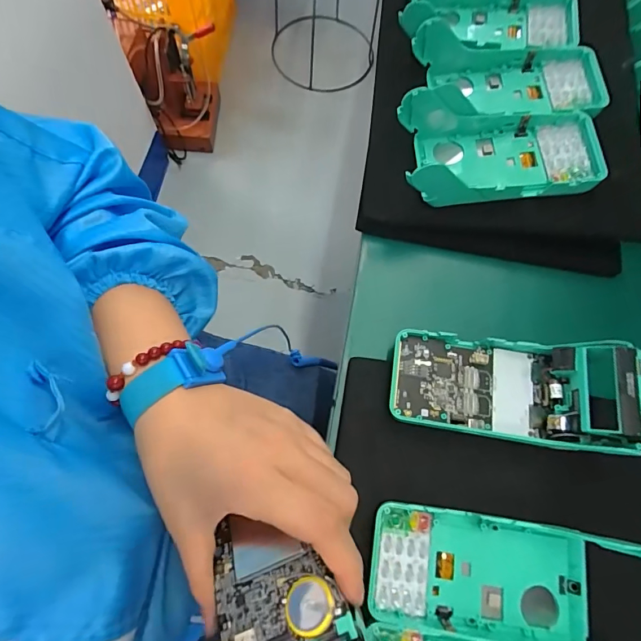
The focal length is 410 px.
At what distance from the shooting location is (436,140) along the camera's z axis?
1.251 feet

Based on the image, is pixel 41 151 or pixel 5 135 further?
pixel 41 151

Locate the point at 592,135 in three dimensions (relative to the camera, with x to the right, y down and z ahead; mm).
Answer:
(239, -163, 358)

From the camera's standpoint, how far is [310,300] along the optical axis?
1139 millimetres

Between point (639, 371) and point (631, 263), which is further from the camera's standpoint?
point (631, 263)

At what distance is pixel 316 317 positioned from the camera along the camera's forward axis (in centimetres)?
113.7

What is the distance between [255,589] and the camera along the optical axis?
0.213 m

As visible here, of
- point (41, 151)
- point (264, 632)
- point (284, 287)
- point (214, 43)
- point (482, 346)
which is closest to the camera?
point (264, 632)

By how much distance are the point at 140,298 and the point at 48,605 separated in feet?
0.582

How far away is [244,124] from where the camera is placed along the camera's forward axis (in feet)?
4.558

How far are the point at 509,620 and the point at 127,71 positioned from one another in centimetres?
114.6

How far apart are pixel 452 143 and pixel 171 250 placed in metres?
0.272

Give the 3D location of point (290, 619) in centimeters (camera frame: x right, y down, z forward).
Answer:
(-1.5, 14.5, 19.8)

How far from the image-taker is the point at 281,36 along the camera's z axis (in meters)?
1.501

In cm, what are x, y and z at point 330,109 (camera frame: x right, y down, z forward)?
(3.6, -73.3, 141.3)

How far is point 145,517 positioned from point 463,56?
47.0 cm

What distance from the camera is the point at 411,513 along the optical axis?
29.9 cm

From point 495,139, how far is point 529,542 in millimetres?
339

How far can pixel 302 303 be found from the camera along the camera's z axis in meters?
1.140

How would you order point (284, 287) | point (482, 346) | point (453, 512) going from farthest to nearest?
point (284, 287), point (482, 346), point (453, 512)

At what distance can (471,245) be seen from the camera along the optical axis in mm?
380

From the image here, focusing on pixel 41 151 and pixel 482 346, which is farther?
pixel 482 346

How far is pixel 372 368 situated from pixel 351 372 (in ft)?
0.058
